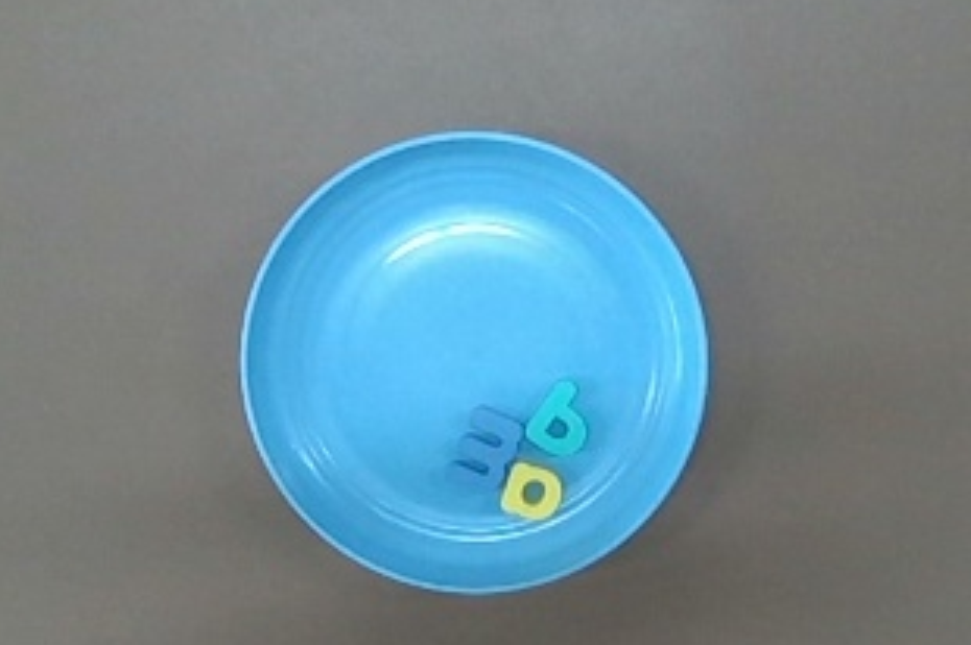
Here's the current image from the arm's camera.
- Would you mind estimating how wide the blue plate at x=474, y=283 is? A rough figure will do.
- About 20 centimeters
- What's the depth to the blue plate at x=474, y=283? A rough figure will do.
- About 53 centimeters
